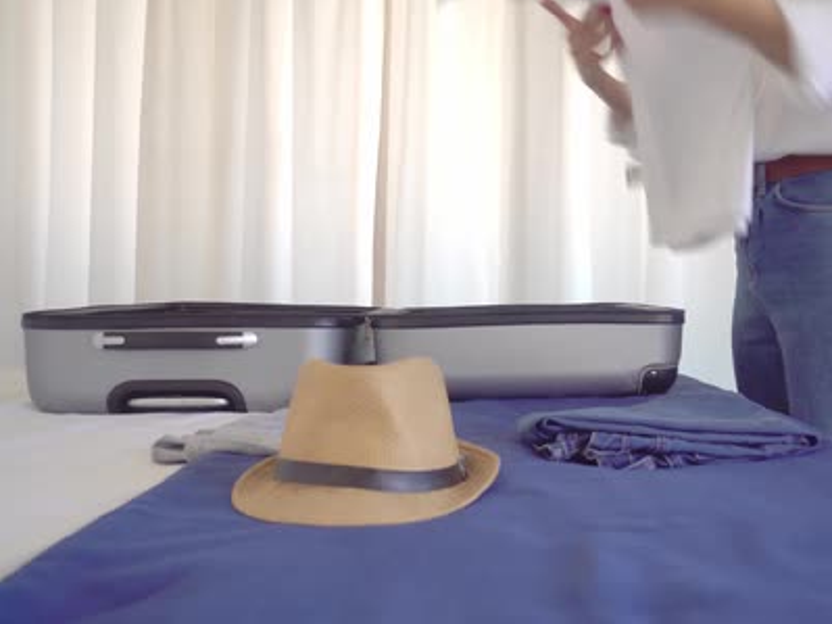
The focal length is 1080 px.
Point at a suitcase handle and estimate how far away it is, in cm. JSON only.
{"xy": [176, 341], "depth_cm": 164.3}
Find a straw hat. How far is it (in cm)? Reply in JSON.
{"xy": [368, 451], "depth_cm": 113.6}
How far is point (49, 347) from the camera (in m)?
1.649
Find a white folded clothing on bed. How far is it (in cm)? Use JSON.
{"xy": [224, 439], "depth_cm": 132.1}
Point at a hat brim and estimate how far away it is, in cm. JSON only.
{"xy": [357, 501], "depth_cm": 109.5}
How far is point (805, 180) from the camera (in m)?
1.780
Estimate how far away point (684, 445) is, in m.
1.286
